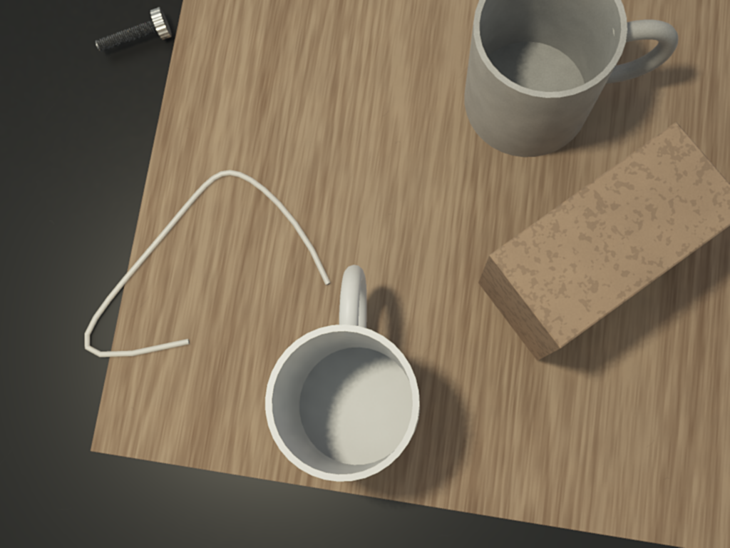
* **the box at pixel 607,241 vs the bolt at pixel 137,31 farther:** the bolt
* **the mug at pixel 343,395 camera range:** 46 cm
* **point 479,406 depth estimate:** 45 cm
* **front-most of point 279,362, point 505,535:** point 279,362
